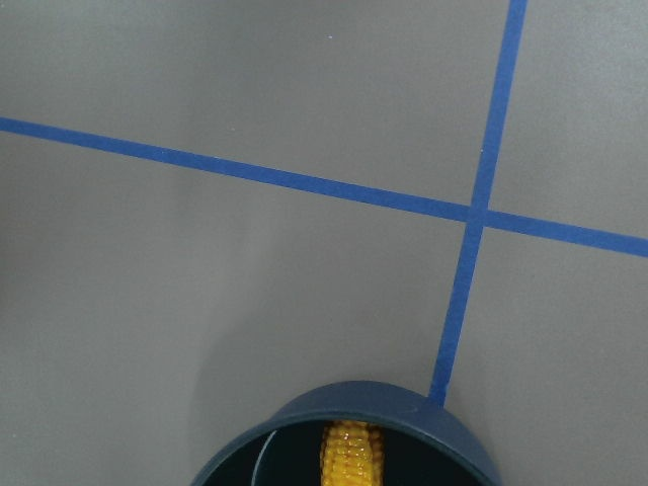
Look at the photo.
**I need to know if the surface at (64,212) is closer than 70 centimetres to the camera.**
yes

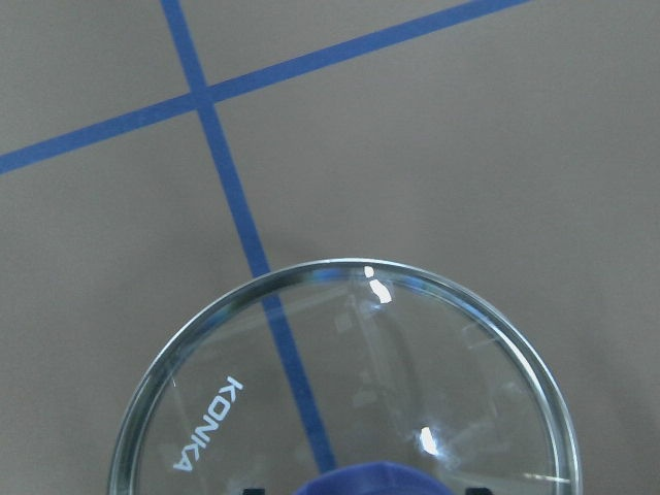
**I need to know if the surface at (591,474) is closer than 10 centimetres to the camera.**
no

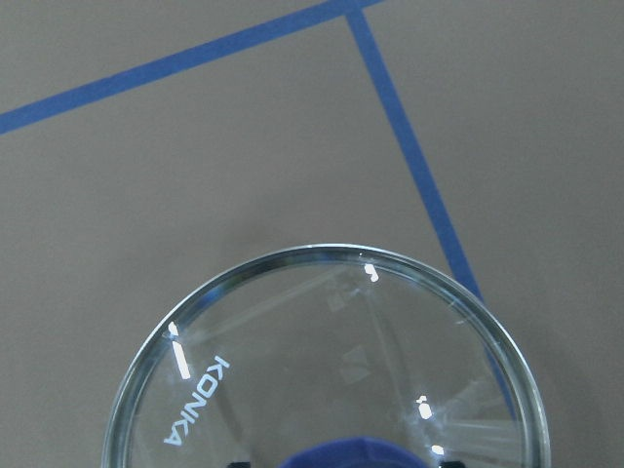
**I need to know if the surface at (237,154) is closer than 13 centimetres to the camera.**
no

